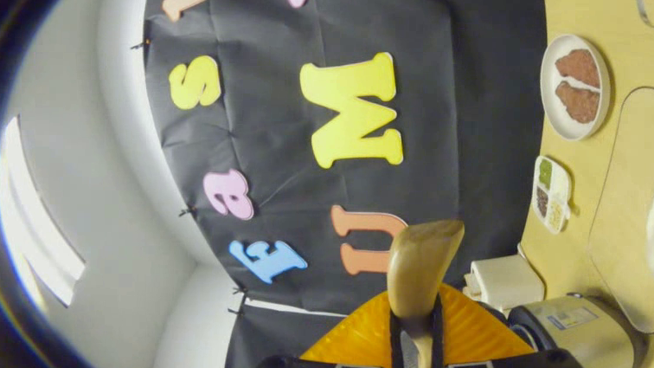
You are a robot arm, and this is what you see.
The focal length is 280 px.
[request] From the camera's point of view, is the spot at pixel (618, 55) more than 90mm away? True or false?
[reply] true
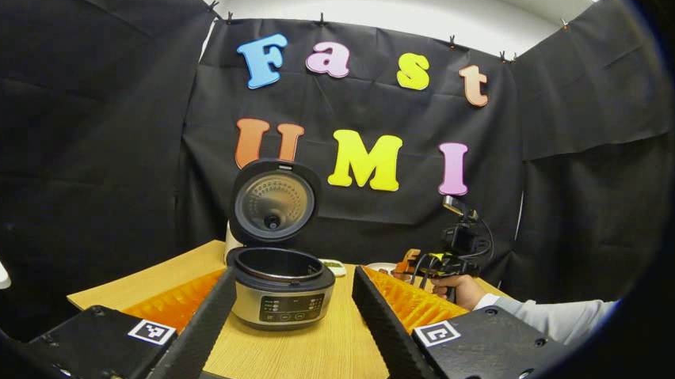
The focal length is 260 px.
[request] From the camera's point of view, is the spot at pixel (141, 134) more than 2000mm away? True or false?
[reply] false
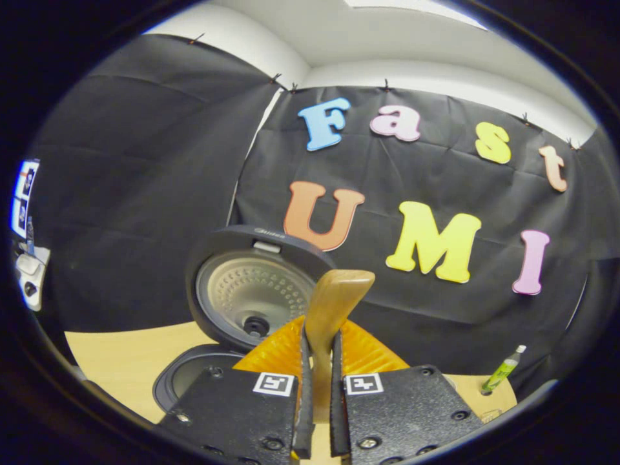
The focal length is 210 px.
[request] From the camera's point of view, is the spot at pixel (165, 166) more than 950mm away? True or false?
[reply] false
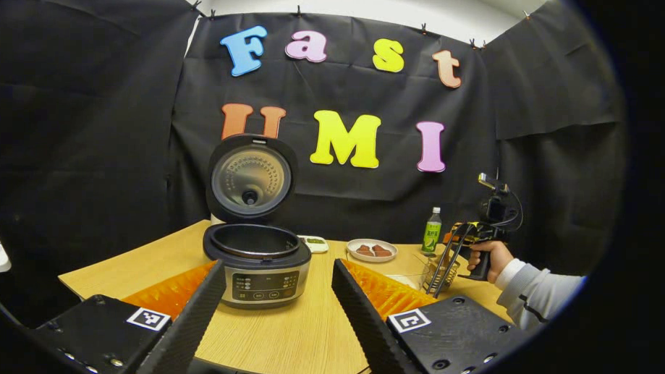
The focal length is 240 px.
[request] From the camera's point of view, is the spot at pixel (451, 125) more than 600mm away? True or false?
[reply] true
